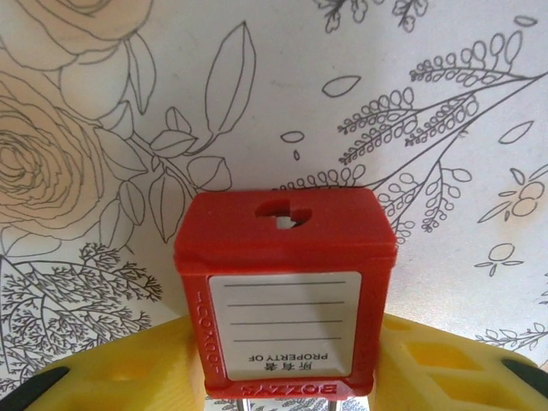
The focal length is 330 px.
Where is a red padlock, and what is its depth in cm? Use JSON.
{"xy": [287, 295], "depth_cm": 6.2}
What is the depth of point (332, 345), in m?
0.07
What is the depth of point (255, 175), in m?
0.07
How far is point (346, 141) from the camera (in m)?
0.07
